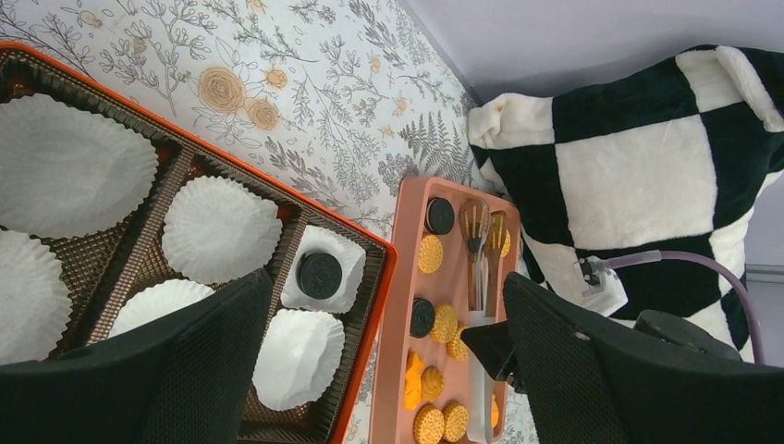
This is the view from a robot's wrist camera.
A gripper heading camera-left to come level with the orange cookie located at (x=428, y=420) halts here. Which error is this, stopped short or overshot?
overshot

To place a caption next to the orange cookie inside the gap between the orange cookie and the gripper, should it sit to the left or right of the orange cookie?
left

